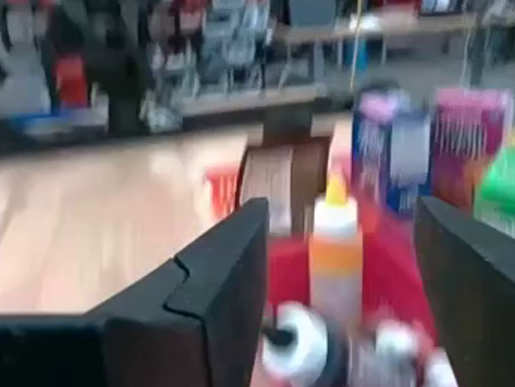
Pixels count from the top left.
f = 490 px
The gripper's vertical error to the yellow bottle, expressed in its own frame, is 11 centimetres down.
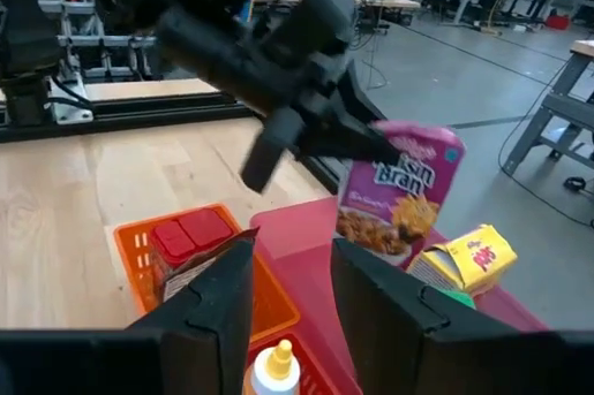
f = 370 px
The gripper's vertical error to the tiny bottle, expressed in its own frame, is 11 centimetres down.
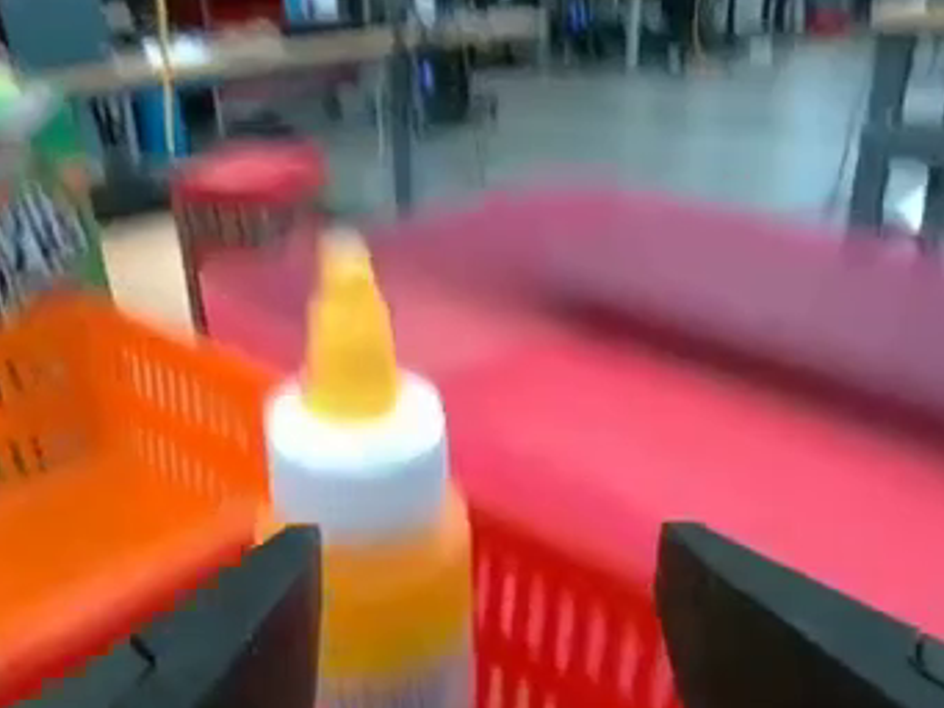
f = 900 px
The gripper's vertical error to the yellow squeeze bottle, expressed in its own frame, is 1 centimetre up.
